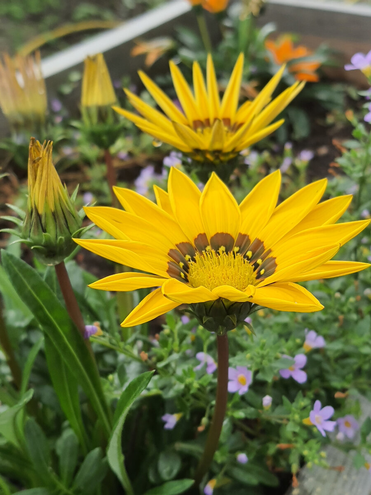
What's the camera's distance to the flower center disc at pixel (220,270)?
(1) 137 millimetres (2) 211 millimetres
2
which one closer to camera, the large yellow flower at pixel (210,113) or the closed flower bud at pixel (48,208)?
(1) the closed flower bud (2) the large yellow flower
1
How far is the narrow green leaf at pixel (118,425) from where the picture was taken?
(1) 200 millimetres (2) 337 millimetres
1
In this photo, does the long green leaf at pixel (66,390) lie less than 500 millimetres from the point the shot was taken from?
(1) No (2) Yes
2
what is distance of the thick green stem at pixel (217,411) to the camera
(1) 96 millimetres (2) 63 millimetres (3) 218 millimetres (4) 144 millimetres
3
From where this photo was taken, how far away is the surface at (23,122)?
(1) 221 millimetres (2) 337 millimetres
2
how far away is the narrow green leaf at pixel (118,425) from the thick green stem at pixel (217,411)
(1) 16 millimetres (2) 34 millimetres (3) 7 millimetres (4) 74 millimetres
2
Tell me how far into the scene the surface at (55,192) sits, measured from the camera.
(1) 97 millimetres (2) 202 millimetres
2
